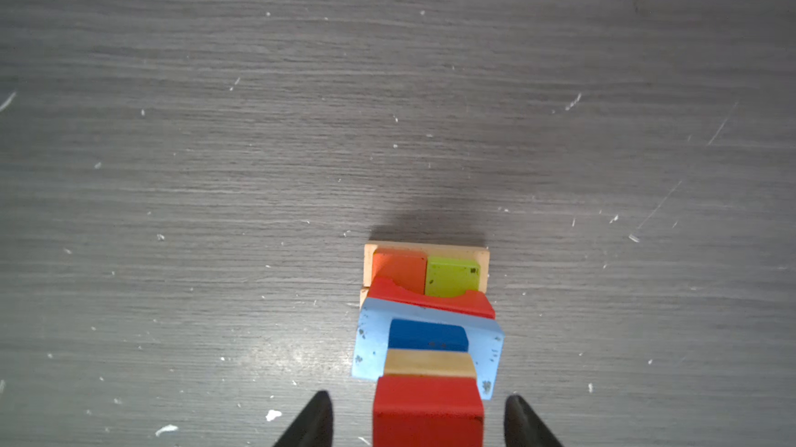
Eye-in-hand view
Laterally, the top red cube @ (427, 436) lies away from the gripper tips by 0.2 centimetres right.
